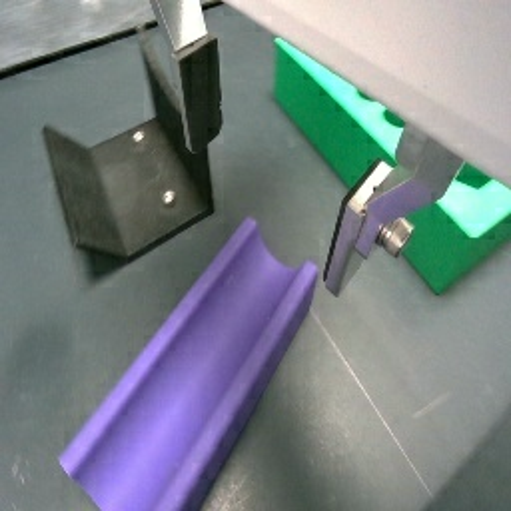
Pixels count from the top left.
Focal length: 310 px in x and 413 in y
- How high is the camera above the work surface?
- It's 0.196 meters up.
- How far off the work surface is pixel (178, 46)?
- Its height is 0.127 meters.
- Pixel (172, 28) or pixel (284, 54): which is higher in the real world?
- Pixel (172, 28) is higher.
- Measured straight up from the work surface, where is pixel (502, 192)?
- Its height is 0.049 meters.
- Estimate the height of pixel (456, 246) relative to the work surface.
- It's 0.037 meters up.
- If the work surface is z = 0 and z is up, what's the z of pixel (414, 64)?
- It's 0.164 meters up.
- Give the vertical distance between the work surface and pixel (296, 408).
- Its height is 0.000 meters.
